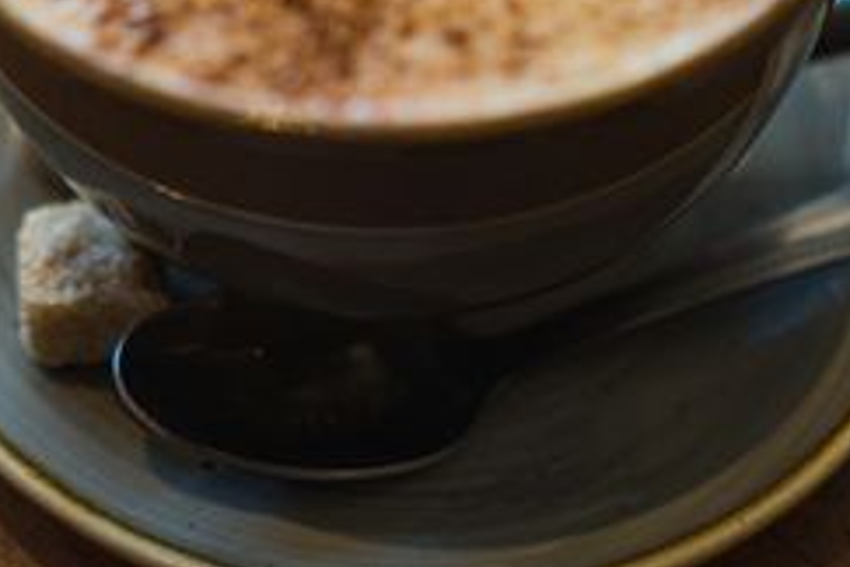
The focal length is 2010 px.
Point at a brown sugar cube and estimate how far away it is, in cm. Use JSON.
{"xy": [78, 285], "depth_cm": 27.0}
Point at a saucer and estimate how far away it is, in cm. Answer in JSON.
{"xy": [533, 449], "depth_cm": 26.4}
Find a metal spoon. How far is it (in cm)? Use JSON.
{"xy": [449, 372], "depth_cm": 27.2}
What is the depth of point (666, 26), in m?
0.235
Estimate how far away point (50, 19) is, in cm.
23.6
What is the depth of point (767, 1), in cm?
23.7
